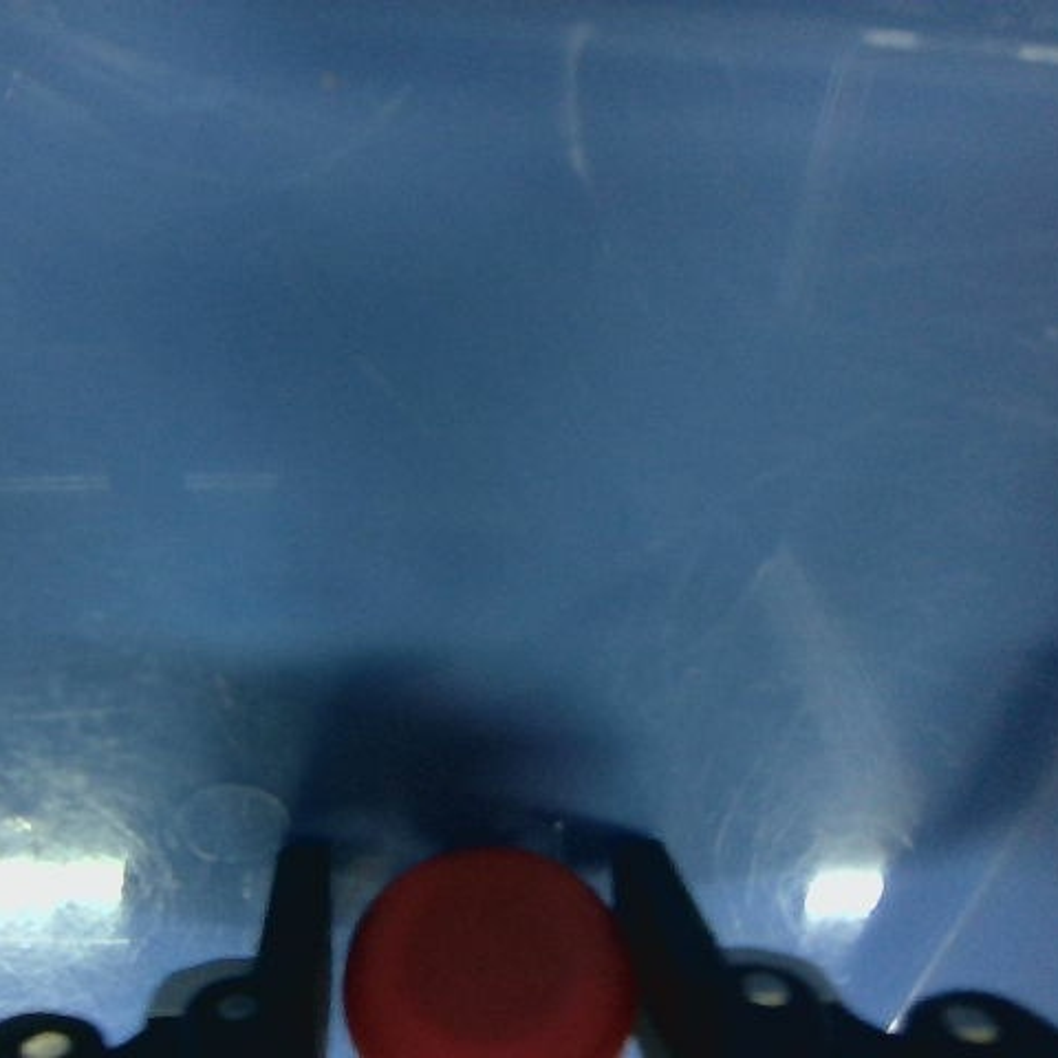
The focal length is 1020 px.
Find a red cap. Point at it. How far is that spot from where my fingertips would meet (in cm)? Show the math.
Where the fingertips would meet: pixel (468, 899), depth ≈ 16.0 cm
Red cap: pixel (488, 953), depth ≈ 13.1 cm
Forward = object depth - fingertip depth = 13.1 - 16.0 = -2.9 cm
Right of the fingertips ≈ 0.0 cm
Down from the fingertips ≈ -0.4 cm
Straight-line distance = sqrt(forward^2 + right^2 + down^2) = sqrt((-2.9)^2 + 0.0^2 + (-0.4)^2) = 2.9 cm
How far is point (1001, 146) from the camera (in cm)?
9.6
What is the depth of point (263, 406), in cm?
11.1
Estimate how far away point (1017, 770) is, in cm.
14.2
